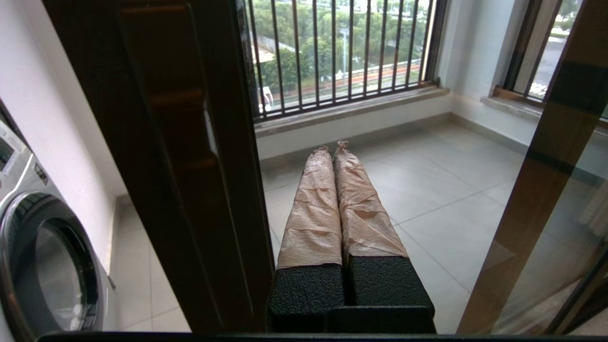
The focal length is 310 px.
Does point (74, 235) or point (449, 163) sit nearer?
point (74, 235)

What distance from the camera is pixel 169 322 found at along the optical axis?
1247 mm

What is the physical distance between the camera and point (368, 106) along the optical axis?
2.311 m

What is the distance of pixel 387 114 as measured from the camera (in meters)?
2.404

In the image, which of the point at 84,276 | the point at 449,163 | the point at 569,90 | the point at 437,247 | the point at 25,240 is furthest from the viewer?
the point at 449,163

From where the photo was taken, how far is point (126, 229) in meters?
1.673

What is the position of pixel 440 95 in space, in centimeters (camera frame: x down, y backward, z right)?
(-66.0, -258.9, 113.5)

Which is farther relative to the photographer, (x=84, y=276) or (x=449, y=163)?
(x=449, y=163)

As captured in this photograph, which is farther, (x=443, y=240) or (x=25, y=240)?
(x=443, y=240)

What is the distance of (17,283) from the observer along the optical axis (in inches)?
24.77

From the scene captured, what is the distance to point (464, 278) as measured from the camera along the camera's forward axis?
1391 mm

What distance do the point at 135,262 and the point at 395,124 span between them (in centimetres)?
201.5

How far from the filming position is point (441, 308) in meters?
1.253

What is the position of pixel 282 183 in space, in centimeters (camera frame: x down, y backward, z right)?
(5.6, -202.6, -13.7)

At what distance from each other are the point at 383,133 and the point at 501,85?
3.213 feet

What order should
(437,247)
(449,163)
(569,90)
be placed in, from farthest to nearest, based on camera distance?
(449,163), (437,247), (569,90)

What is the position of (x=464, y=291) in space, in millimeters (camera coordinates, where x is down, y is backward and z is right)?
(503, -1321, 687)

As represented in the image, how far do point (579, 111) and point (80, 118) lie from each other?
5.707ft

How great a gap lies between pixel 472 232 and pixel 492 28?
5.145ft

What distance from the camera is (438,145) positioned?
91.54 inches

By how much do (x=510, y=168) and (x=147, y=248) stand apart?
89.36 inches

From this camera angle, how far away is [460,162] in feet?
7.032

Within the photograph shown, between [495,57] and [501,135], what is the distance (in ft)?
1.891
